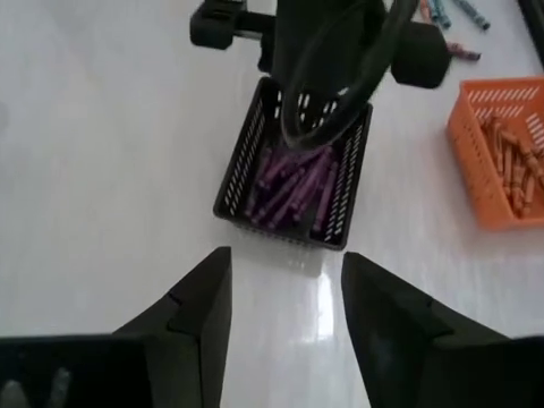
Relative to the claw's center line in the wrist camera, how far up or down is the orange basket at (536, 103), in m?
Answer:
0.021 m up
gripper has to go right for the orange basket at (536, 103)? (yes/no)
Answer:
Yes
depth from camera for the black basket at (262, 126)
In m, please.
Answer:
Roughly 0.388 m
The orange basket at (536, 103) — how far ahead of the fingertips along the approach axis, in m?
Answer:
Roughly 0.310 m
